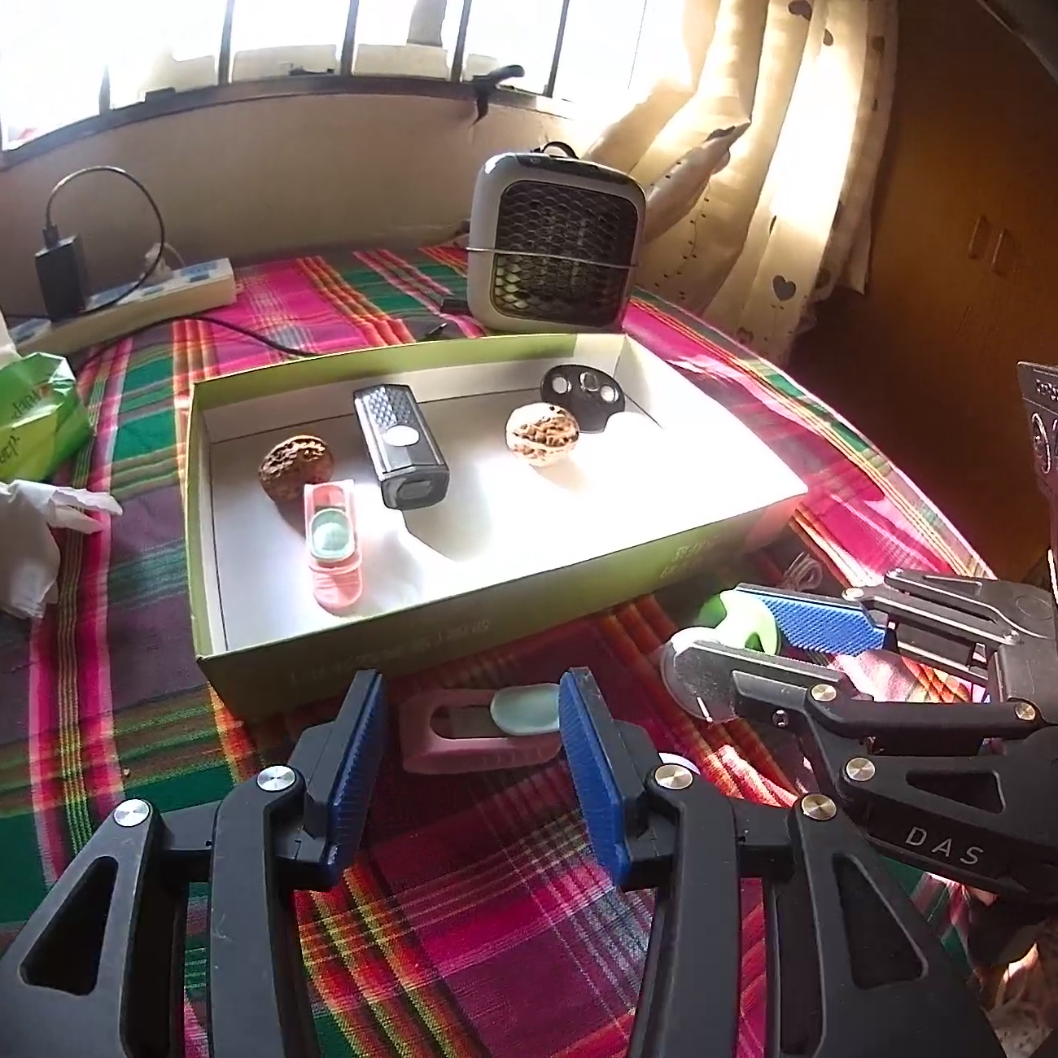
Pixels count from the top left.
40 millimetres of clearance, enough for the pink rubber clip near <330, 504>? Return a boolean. True
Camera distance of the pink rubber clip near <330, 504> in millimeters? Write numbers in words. One hundred sixty-nine millimetres.
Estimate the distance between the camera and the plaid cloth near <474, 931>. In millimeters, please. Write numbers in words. One hundred two millimetres.
